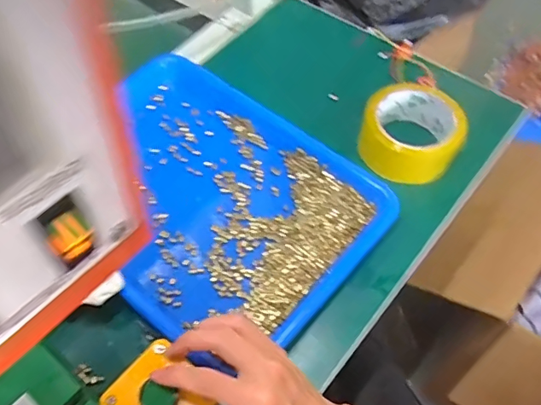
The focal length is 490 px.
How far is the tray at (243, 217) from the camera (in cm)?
50.4
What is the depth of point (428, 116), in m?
0.490
